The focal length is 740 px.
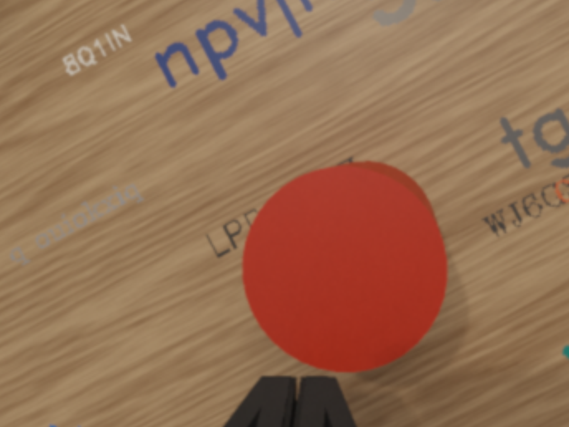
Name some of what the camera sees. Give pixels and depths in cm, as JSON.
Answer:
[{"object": "cylinder", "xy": [346, 267], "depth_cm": 12.5}]

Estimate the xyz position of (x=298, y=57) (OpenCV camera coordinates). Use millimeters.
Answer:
(4, -39, 182)

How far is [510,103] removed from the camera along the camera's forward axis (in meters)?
0.17

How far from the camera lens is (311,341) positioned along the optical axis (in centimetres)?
12.7

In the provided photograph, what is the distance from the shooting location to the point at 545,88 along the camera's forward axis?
172mm

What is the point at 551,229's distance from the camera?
0.17 metres

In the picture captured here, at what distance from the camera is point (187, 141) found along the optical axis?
0.19 meters

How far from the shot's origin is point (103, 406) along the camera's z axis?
0.20 meters

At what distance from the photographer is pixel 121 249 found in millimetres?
194

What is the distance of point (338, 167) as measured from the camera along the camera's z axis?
0.406ft
